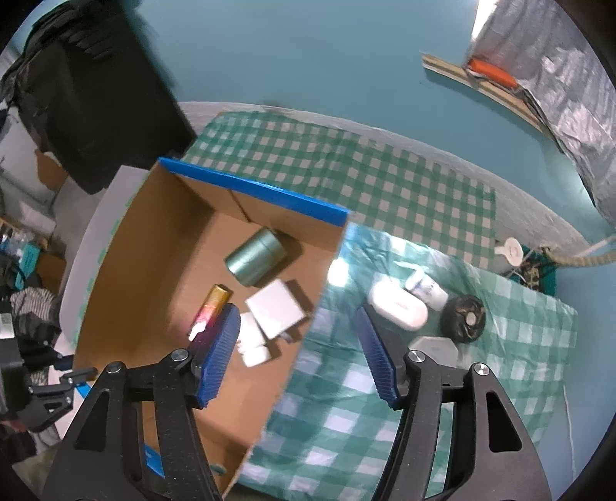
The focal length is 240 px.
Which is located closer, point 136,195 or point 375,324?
point 375,324

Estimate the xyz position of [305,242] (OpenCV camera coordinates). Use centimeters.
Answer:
(0.9, -0.8, 29.0)

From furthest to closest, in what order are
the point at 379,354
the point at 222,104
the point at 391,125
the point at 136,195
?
the point at 222,104, the point at 391,125, the point at 136,195, the point at 379,354

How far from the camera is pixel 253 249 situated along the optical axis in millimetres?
251

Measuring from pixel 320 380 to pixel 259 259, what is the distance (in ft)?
0.504

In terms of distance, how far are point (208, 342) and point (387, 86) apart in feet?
2.366

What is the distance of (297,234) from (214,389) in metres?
0.212

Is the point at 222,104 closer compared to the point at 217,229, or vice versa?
the point at 217,229

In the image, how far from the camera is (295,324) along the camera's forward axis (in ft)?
0.857

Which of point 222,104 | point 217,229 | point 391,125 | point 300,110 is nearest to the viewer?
point 217,229

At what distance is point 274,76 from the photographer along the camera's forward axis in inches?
24.86

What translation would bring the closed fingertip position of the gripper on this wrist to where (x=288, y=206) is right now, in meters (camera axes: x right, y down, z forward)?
(-0.010, -0.074, 0.077)

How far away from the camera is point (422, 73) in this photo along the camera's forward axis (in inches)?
16.73

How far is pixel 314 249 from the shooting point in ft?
0.942

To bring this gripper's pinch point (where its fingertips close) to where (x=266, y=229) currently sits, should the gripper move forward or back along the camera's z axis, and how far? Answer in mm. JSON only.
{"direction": "forward", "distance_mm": 128}

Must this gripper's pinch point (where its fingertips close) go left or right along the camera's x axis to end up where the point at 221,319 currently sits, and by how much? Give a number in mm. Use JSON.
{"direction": "left", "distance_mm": 35}

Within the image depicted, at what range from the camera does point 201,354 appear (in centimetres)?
7.4

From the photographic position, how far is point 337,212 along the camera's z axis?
0.182m

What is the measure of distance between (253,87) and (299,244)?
2.392 feet

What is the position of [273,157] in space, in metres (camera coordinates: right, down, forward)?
(-0.086, -0.315, 0.772)

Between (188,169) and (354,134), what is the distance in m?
0.669

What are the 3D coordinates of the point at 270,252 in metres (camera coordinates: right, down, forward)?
(-0.030, 0.003, 0.253)

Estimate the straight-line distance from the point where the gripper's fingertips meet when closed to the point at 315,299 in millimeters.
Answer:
142

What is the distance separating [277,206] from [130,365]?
12.57 inches

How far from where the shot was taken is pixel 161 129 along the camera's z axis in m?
0.876

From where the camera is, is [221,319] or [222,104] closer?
[221,319]

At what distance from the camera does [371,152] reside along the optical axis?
0.706 m
